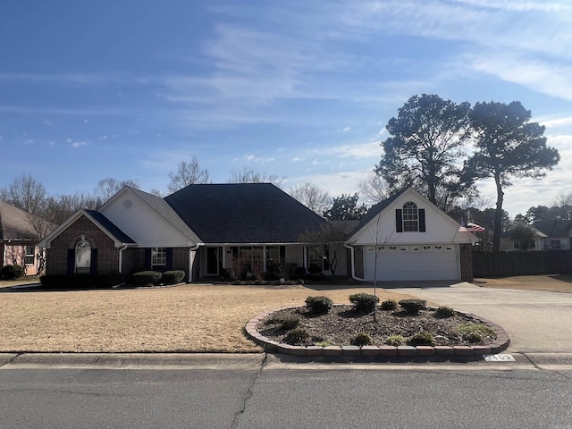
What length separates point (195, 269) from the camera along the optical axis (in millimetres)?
26969

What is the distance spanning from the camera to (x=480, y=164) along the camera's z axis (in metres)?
36.9

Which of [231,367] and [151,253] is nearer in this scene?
[231,367]

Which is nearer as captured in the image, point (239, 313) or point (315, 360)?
point (315, 360)

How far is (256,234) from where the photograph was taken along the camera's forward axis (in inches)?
1105

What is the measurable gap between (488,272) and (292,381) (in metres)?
32.0

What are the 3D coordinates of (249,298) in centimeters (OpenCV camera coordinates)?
(-124, 289, 1429)

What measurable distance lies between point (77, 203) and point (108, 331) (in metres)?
46.4

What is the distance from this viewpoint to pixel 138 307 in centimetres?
1180

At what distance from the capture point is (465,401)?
491cm

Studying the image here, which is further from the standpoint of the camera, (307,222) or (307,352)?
(307,222)

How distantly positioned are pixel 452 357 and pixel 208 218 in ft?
80.9

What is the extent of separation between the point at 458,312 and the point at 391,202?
15640mm

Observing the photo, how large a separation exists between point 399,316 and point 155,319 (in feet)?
18.3

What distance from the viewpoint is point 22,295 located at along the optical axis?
56.0ft

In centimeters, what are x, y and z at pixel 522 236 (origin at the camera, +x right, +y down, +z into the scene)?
(2593, 240, 4575)

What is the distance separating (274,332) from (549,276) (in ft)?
105

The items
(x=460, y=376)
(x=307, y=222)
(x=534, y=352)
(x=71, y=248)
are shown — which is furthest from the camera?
(x=307, y=222)

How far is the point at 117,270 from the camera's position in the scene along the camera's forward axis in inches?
934

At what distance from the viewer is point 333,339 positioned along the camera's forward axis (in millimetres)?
7492

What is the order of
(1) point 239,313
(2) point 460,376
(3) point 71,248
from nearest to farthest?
(2) point 460,376 → (1) point 239,313 → (3) point 71,248

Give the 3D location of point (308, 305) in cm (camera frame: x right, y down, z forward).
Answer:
(55, 220, 1012)

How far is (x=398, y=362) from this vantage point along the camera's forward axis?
6492 mm
